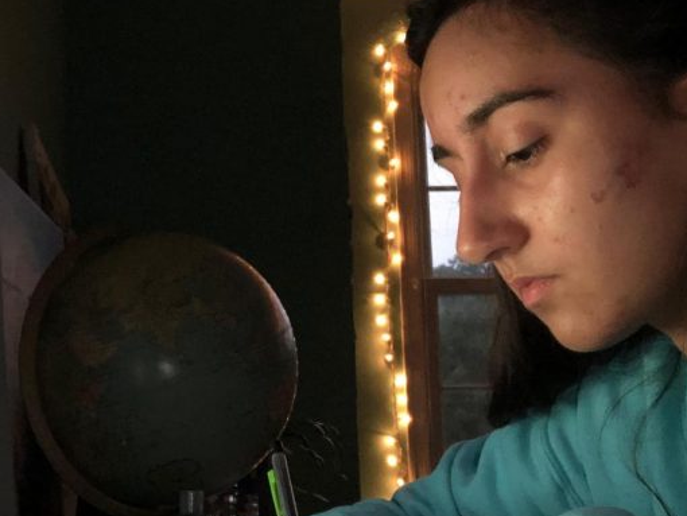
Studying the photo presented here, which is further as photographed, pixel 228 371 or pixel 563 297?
pixel 228 371

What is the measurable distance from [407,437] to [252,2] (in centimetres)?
171

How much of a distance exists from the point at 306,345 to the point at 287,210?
0.37m

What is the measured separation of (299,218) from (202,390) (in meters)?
1.50

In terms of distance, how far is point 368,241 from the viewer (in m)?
3.96

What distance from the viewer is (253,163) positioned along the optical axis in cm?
279

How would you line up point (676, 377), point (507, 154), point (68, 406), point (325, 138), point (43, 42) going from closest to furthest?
point (507, 154) < point (676, 377) < point (68, 406) < point (43, 42) < point (325, 138)

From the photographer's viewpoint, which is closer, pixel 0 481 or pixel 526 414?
pixel 526 414

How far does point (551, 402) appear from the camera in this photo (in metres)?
1.11

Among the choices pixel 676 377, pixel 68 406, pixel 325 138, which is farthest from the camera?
pixel 325 138

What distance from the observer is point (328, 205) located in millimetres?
2793

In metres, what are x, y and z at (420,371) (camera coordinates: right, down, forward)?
(0.29, 0.43, 3.85)

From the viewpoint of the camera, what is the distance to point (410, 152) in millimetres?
4061

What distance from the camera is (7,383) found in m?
1.39

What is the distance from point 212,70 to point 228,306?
1.60m

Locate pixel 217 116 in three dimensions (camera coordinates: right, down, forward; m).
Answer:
(-0.35, -0.39, 2.80)

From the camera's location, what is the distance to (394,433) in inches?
150

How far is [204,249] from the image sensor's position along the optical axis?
4.55 ft

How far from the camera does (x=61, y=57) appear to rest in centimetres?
262

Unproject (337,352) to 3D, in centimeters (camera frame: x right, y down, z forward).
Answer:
(-2, 25, 273)

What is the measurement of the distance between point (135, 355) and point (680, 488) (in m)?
0.67

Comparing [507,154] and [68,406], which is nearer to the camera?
[507,154]

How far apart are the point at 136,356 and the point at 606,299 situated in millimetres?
651
